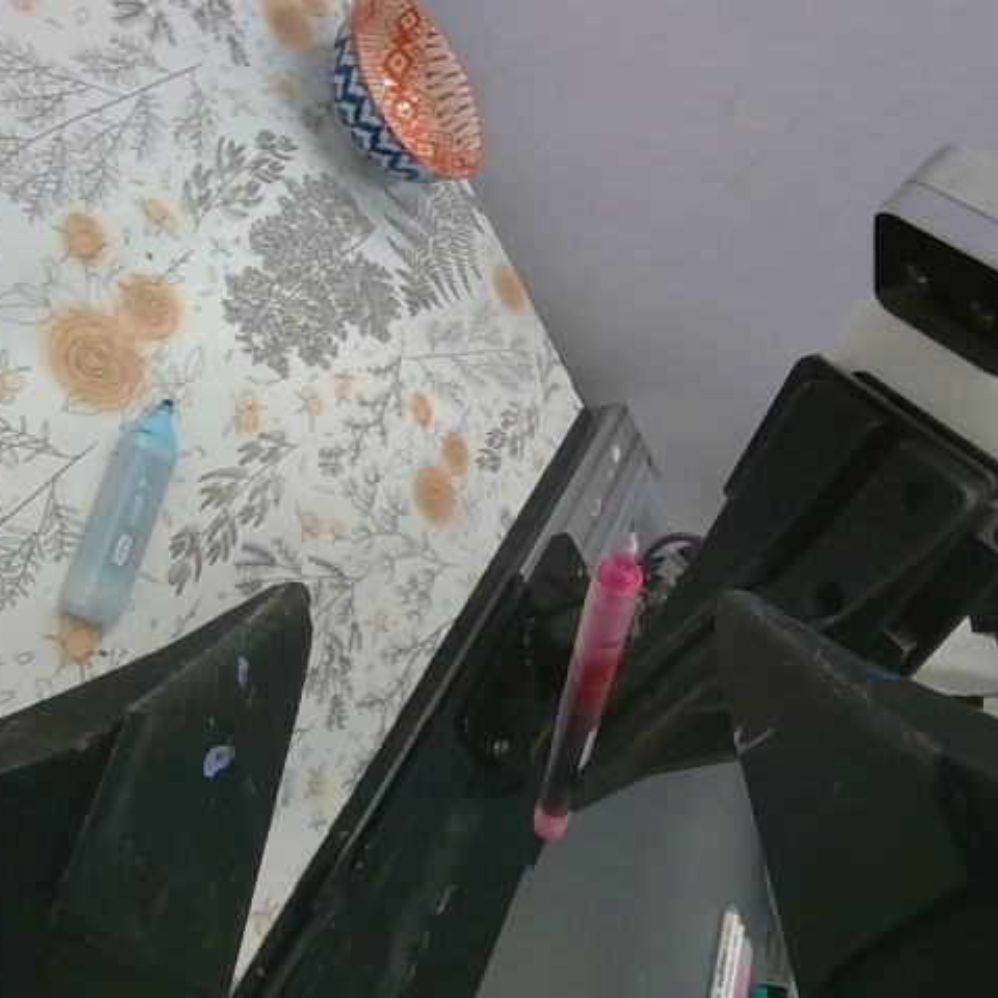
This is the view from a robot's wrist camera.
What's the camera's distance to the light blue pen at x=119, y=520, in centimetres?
Estimated at 32.4 cm.
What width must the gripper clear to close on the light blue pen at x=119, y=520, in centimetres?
I'd estimate 2.4 cm.
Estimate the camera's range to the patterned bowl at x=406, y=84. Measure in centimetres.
It's roughly 54.1 cm from the lens.
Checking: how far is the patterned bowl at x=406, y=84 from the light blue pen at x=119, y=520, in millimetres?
About 371 mm, straight-line.
